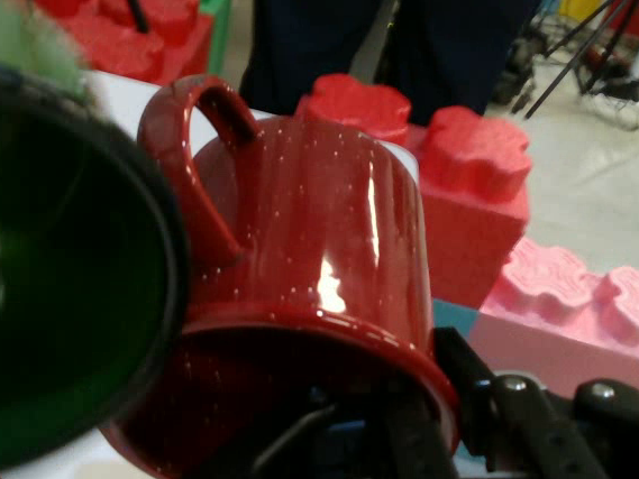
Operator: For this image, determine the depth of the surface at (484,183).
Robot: about 75.7 centimeters
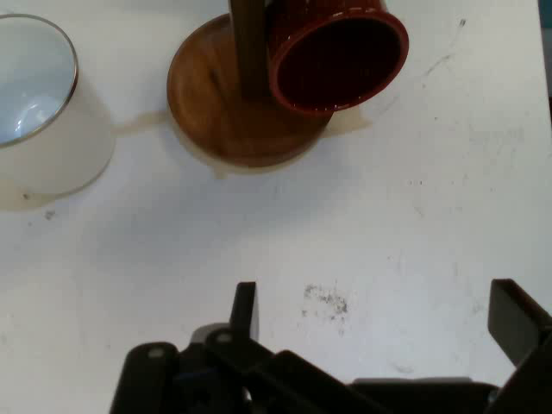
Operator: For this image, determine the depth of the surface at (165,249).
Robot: about 41.9 centimeters
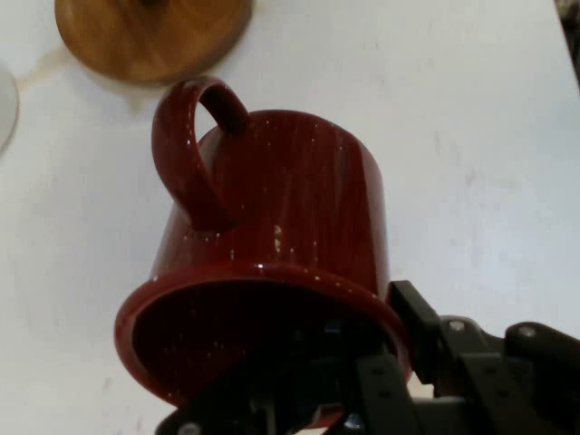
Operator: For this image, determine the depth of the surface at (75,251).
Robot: about 37.0 centimeters
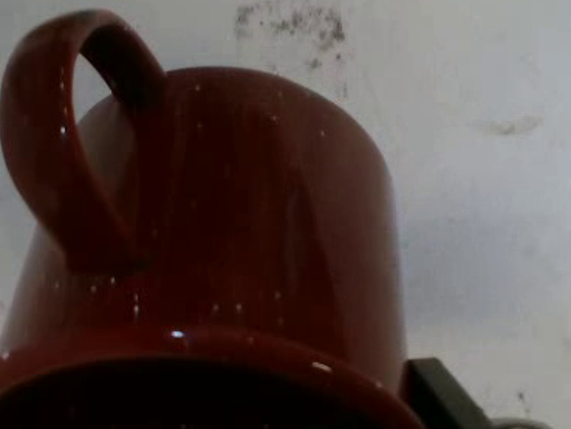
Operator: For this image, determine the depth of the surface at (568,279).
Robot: about 26.8 centimeters
